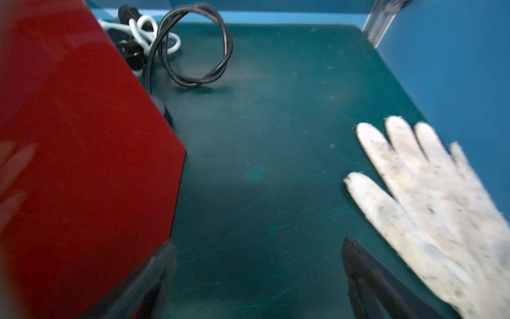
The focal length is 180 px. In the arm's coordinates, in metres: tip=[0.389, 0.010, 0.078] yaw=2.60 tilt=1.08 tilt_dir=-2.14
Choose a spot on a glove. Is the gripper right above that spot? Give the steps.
Glove: at (440, 222)
Where the gripper would land: (251, 267)
Offset right in the image ≈ 0.179 m
Offset up in the image ≈ 0.036 m
Image right, in the arm's axes = (cos(yaw), sin(yaw)) = (cos(2.60), sin(2.60)) = (-0.857, 0.516)
Image up, in the arm's axes = (-sin(yaw), cos(yaw)) = (-0.516, -0.857)
Move = offset right × image right + offset up × image up = 0.179 × (-0.857, 0.516) + 0.036 × (-0.516, -0.857) = (-0.172, 0.062) m
New position = tip + move = (0.389, 0.010) + (-0.172, 0.062) = (0.217, 0.072) m
Length of the move = √((-0.172)² + 0.062²) = 0.183 m
Lined up (within 0.02 m)? 0.183 ≥ 0.02, so no
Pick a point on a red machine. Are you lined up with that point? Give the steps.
Red machine: at (94, 187)
Where the gripper would land: (251, 267)
Offset right in the image ≈ -0.084 m
Offset up in the image ≈ 0.025 m
Image right, in the arm's axes = (cos(yaw), sin(yaw)) = (cos(2.60), sin(2.60)) = (-0.857, 0.516)
Image up, in the arm's axes = (-sin(yaw), cos(yaw)) = (-0.516, -0.857)
Move = offset right × image right + offset up × image up = -0.084 × (-0.857, 0.516) + 0.025 × (-0.516, -0.857) = (0.059, -0.065) m
New position = tip + move = (0.389, 0.010) + (0.059, -0.065) = (0.448, -0.055) m
Length of the move = √(0.059² + (-0.065)²) = 0.088 m
Lined up (within 0.02 m)? 0.088 ≥ 0.02, so no
